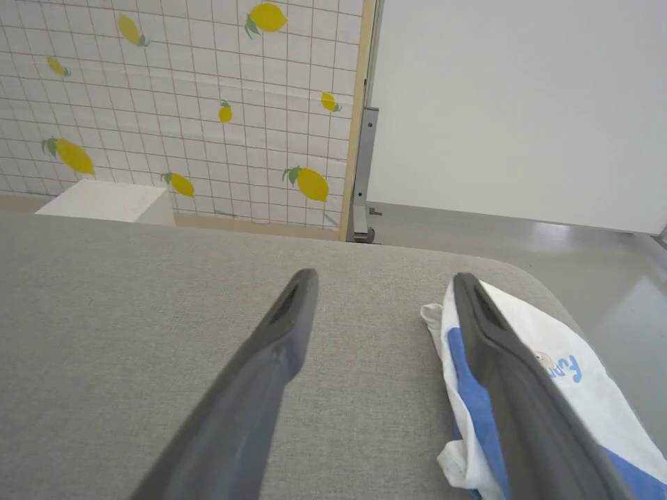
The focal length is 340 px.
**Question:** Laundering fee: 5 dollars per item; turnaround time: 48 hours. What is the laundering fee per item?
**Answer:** 5 dollars

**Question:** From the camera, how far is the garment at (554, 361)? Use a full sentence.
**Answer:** From where the picture was taken, the garment at (554, 361) is about 28.2 centimeters away.

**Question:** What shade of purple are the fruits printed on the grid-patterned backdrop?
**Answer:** The printed fruits are not purple; they are yellow.

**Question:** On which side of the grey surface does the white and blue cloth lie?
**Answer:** On the right side

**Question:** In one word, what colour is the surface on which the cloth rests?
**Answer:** Grey

